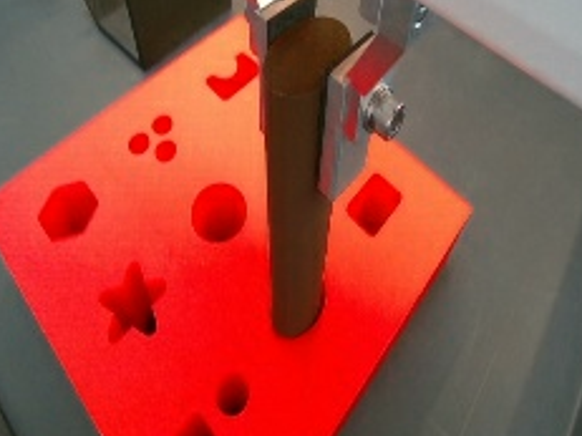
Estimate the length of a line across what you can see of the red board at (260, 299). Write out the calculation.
True size: about 22.2 cm
Edges: (116, 105), (345, 414)
Size in pixels = sqrt((345 - 116)^2 + (414 - 105)^2) = 385 px
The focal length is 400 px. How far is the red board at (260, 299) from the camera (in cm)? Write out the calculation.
Depth = focal length * true size / size in pixels = 400 * 22.2 / 385 = 23.1 cm
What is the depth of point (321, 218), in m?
0.147
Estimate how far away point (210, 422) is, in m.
0.193
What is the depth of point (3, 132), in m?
0.342
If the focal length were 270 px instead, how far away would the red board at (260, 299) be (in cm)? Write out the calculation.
Depth = focal length * true size / size in pixels = 270 * 22.2 / 385 = 15.6 cm
